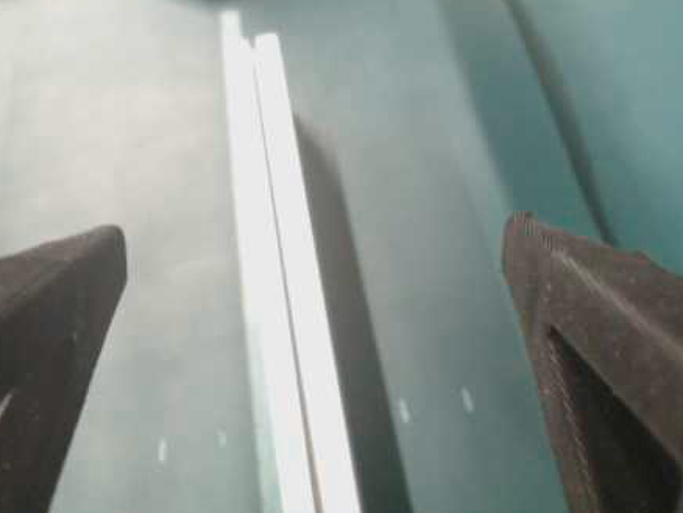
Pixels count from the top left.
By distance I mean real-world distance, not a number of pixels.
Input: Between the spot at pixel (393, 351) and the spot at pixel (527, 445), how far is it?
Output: around 0.079 m
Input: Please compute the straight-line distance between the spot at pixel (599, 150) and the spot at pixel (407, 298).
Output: around 0.144 m
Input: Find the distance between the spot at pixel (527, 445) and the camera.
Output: around 0.453 m
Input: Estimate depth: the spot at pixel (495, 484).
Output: around 0.443 m
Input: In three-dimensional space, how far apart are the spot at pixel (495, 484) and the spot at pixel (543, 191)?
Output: around 0.176 m
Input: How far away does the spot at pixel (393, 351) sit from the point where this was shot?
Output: around 0.493 m
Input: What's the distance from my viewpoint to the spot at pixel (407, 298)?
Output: around 0.513 m
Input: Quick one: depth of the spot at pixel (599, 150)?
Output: around 0.565 m
